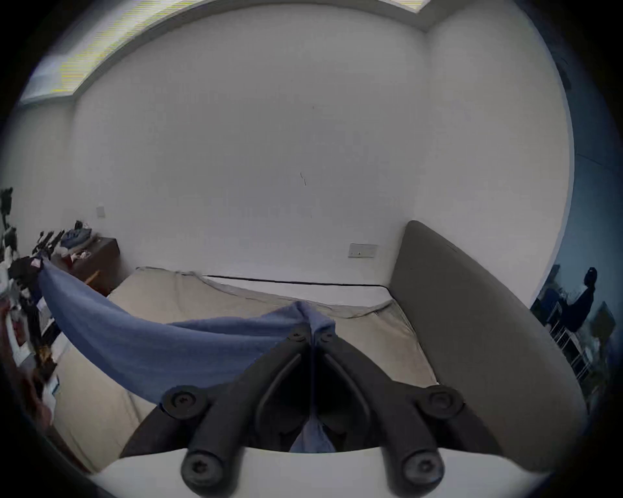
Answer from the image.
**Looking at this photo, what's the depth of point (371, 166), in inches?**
It's 31.8 in away.

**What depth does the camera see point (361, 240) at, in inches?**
I'd estimate 39.3 in.

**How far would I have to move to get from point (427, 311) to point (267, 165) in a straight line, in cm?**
approx 104.3 cm

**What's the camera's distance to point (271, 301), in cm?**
That's 100.2 cm.

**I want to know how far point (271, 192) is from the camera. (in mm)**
877 mm from the camera.

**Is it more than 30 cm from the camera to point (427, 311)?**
yes

